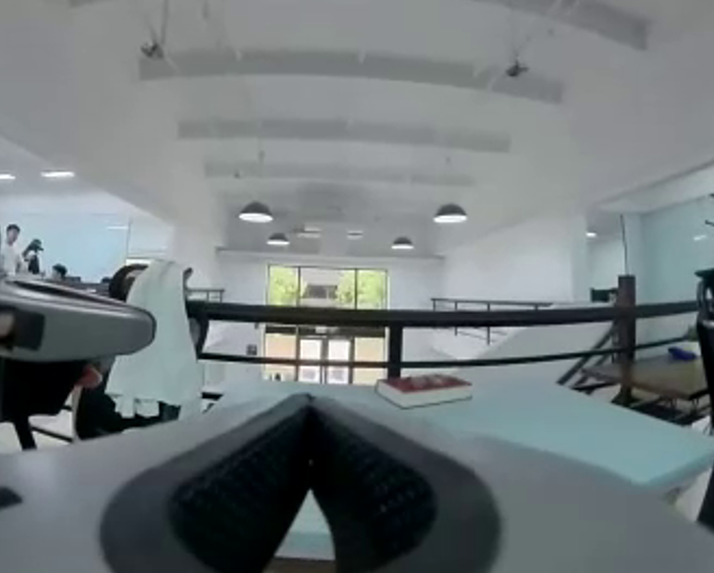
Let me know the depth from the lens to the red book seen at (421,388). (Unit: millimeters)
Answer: 1023 millimeters
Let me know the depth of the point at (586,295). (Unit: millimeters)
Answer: 4479 millimeters
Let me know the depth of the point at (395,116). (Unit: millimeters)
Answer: 4451 millimeters
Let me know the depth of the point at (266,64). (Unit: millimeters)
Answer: 3190 millimeters
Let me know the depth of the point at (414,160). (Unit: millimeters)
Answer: 5572 millimeters
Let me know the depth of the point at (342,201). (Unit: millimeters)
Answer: 6743 millimeters
